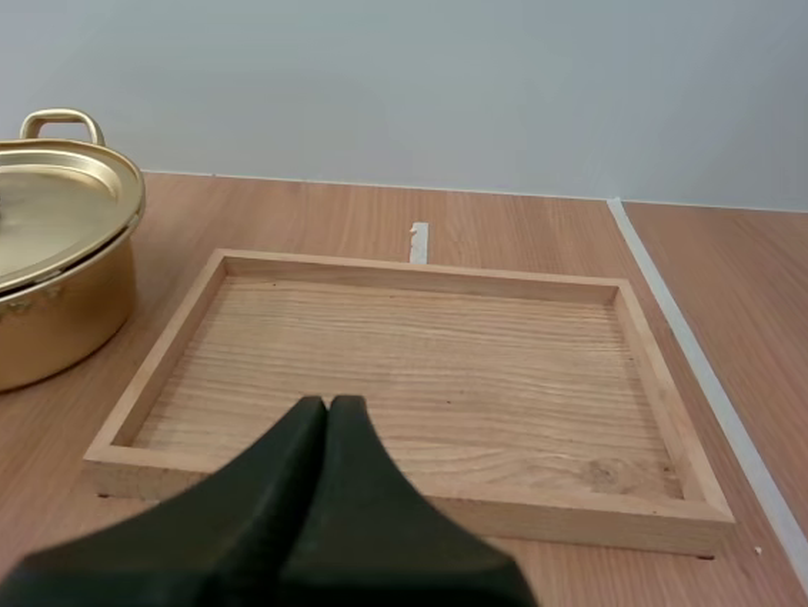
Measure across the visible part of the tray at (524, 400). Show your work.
True span ≈ 25.9 cm
Edges: (140, 368), (690, 420)
Span in pixels = sqrt((690 - 140)^2 + (420 - 368)^2) = 552 px
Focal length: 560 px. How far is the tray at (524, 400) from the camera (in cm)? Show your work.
Distance = focal length * true span / span in pixels = 560 * 25.9 / 552 = 26.3 cm
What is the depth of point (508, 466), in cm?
24.6
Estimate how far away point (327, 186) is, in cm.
48.3
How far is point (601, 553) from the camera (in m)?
0.222
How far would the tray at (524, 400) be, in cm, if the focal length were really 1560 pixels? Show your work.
Distance = focal length * true span / span in pixels = 1560 * 25.9 / 552 = 73.2 cm
